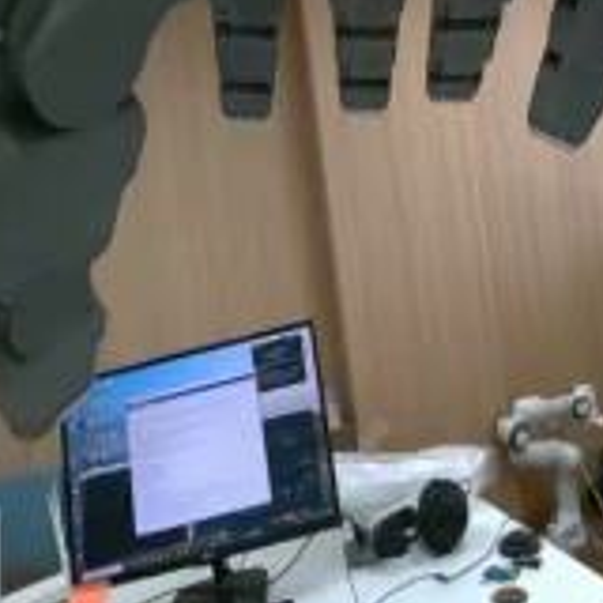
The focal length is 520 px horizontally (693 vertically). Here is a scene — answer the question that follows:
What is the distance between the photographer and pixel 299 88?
2794mm

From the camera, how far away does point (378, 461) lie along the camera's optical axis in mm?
1176

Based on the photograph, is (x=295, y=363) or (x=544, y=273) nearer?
(x=295, y=363)

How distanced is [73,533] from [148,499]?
15.5 cm

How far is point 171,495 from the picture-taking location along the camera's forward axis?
3.482 ft

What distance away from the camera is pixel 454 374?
2.649 m

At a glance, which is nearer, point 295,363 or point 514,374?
point 295,363

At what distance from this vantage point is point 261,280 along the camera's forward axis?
2718mm

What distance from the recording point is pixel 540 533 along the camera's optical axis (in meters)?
2.745

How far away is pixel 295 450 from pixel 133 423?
1.099ft

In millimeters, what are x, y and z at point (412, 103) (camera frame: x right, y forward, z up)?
(599, 2727, 804)

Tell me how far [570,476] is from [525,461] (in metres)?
0.236

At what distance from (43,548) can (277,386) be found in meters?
1.738

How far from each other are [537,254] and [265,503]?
230.6cm

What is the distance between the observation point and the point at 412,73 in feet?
9.011

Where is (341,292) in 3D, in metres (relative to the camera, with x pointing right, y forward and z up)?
(0.201, 2.601, 0.037)

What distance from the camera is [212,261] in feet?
8.818

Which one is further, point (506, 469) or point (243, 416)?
point (506, 469)

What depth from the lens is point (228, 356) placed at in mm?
1096

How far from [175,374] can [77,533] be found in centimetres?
29.8

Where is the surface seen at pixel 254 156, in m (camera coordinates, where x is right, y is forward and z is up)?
(-0.247, 2.742, 0.581)
